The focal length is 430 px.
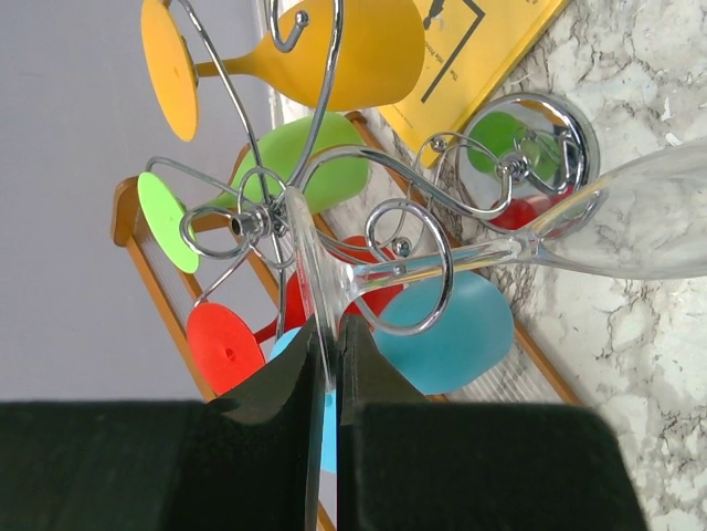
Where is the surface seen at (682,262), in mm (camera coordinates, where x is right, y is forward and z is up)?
(116, 153, 3)

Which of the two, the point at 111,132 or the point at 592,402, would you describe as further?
the point at 111,132

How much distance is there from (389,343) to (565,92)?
0.316 metres

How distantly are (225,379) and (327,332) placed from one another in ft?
0.643

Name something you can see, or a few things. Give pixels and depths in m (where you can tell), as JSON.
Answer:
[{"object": "stem", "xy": [464, 260], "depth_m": 0.152}, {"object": "silver wire rack", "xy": [257, 216]}, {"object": "bowl", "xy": [651, 222], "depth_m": 0.149}]

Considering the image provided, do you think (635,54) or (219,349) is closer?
(219,349)

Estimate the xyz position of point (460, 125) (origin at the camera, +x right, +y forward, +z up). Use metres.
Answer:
(0.113, 0.477, 0.161)

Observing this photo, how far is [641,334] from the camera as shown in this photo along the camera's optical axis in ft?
1.358

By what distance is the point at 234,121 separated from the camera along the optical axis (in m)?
0.697

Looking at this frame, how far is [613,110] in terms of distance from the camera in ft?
1.260

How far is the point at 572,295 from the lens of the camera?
45.1cm

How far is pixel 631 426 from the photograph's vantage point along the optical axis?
0.442 metres

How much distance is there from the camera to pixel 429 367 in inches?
10.40

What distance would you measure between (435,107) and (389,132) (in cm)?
8.5

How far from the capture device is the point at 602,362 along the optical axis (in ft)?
1.464

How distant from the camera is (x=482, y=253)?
0.505 feet

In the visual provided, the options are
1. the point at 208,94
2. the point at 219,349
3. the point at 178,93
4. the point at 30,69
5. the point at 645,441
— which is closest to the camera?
the point at 178,93

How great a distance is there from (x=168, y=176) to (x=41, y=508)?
26.65 inches
